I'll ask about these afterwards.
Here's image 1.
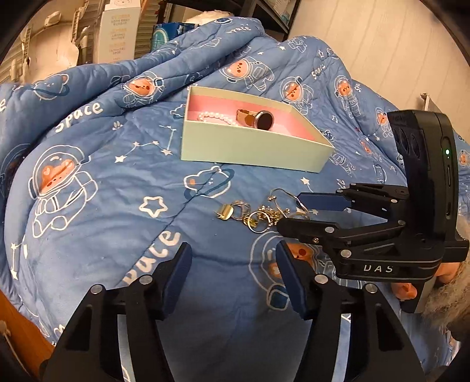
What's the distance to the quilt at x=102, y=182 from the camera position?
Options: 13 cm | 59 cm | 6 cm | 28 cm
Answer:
13 cm
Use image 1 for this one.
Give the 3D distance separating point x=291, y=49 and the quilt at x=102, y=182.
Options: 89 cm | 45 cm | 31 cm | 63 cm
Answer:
45 cm
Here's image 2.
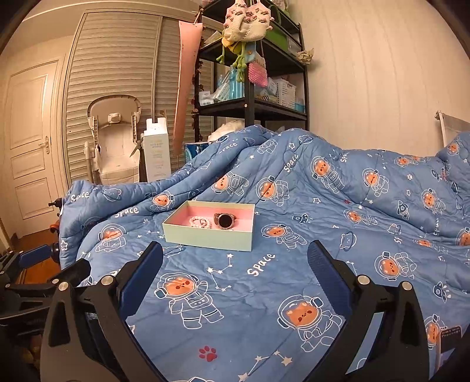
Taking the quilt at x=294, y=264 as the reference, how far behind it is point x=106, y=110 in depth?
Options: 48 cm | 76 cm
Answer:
76 cm
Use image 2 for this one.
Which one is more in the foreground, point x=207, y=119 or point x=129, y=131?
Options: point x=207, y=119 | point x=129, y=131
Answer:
point x=129, y=131
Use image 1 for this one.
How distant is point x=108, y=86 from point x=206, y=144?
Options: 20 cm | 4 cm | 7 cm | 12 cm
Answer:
20 cm
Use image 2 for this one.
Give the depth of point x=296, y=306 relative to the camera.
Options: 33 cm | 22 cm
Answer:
22 cm
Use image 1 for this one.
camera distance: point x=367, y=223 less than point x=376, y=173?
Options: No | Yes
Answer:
Yes
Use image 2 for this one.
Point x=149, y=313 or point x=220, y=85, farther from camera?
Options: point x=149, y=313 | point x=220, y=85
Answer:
point x=220, y=85
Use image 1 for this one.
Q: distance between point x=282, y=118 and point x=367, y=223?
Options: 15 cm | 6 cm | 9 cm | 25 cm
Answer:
25 cm
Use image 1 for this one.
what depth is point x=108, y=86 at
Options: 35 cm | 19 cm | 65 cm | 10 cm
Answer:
19 cm
